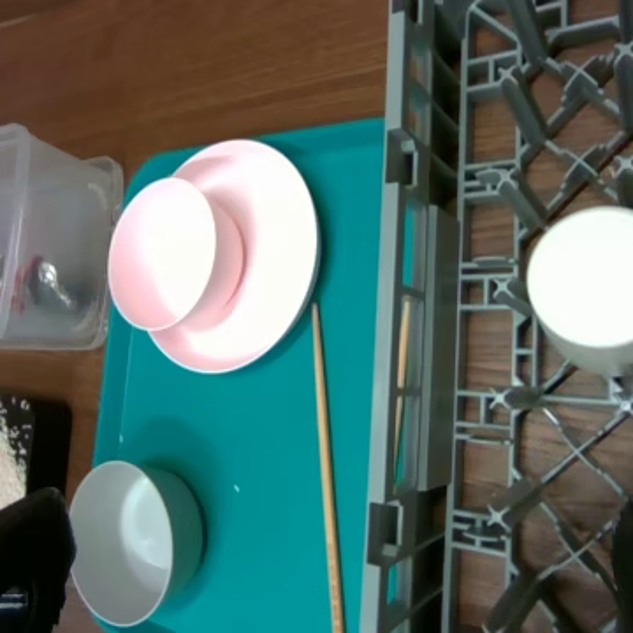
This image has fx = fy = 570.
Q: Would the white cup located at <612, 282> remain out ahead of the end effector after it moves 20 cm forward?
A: No.
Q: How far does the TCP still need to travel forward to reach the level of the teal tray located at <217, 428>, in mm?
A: 303 mm.
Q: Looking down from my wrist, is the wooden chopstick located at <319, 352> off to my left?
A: Yes.
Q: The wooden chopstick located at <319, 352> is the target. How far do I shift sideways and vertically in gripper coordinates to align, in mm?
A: 17 mm left, then 125 mm down.
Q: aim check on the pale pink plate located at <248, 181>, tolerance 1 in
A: No.
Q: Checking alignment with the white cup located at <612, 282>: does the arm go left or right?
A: Right.
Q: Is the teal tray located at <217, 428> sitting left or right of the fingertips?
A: Left.
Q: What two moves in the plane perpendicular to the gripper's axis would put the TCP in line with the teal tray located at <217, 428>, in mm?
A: 100 mm left, then 200 mm down.
